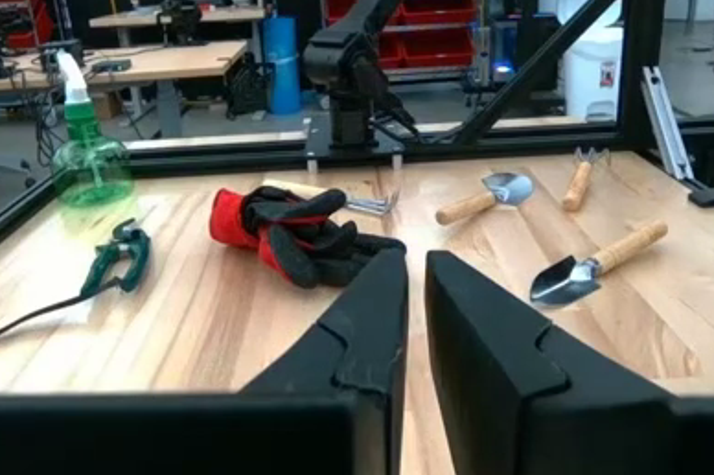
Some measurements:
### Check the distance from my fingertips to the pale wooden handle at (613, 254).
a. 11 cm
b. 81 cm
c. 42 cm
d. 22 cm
c

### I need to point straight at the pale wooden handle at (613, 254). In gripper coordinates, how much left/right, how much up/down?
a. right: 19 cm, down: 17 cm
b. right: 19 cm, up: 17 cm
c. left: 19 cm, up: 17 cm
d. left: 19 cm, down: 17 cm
a

